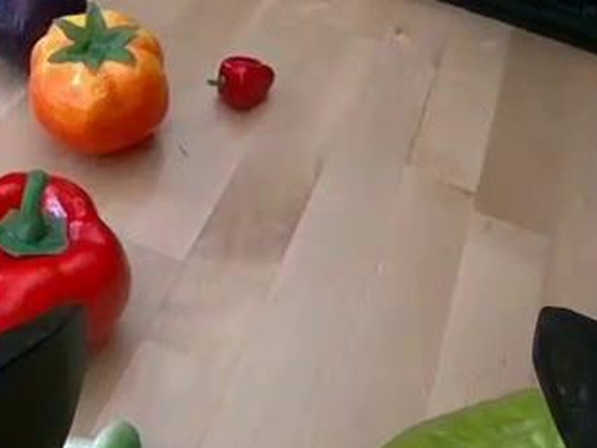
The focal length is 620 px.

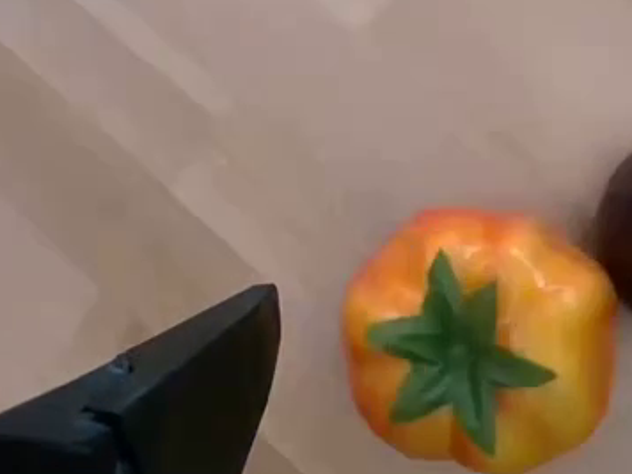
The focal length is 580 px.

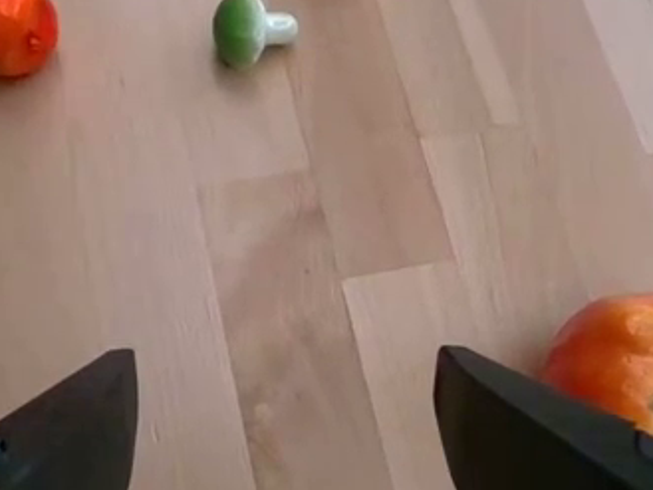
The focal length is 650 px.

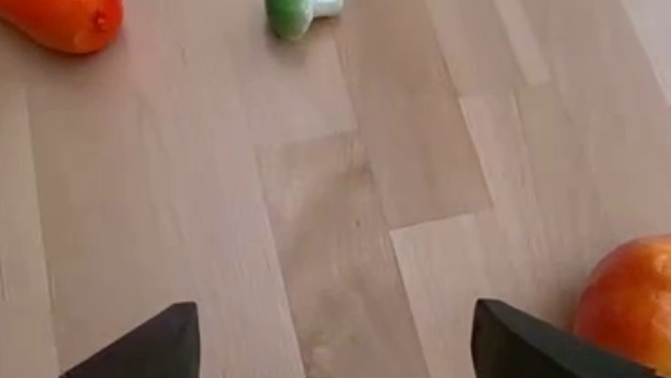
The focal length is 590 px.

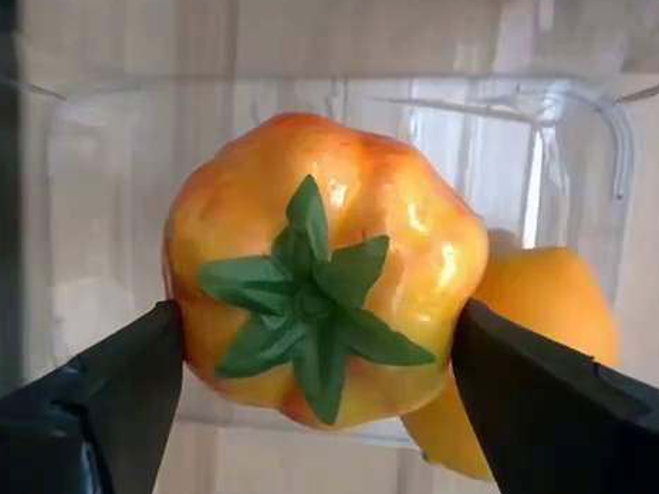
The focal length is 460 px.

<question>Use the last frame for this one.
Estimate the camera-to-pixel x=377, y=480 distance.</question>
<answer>19.8 cm</answer>
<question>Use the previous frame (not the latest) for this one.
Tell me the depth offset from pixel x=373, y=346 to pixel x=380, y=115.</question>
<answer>4.0 cm</answer>
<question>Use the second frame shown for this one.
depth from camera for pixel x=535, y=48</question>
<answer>19.6 cm</answer>
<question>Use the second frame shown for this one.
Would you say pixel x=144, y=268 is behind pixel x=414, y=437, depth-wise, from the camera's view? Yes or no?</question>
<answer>Yes</answer>
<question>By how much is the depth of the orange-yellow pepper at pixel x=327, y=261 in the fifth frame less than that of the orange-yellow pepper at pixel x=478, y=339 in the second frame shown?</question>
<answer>5.0 cm</answer>
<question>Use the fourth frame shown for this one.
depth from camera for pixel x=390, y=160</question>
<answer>26.4 cm</answer>
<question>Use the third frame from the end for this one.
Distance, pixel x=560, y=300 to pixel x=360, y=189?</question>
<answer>8.9 cm</answer>
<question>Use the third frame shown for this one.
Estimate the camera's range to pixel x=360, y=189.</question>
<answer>26.9 cm</answer>
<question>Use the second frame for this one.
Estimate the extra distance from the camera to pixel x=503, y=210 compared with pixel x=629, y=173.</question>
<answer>4.2 cm</answer>
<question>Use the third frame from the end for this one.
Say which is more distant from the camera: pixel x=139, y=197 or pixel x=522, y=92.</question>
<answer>Pixel x=522, y=92</answer>
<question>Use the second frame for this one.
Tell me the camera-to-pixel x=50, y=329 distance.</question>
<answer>25.6 cm</answer>
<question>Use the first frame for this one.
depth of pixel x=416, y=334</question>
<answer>32.2 cm</answer>
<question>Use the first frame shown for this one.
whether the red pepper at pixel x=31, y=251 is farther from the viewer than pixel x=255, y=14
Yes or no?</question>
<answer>No</answer>
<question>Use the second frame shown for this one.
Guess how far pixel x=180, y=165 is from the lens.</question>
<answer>23.9 cm</answer>
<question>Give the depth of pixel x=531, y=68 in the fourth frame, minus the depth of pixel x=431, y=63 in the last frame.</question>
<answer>11.0 cm</answer>
